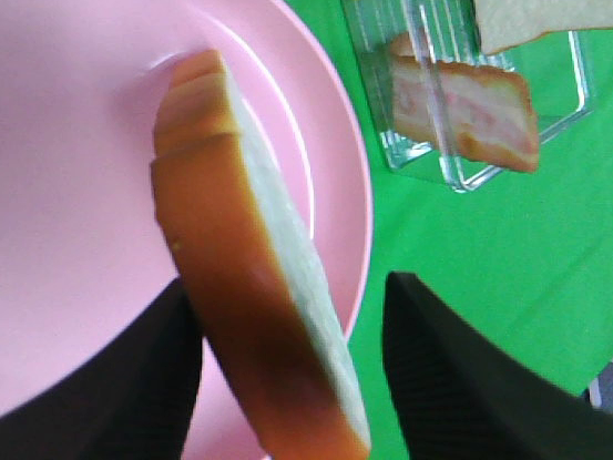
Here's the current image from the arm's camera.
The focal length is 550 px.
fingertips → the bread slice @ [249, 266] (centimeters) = 3.1
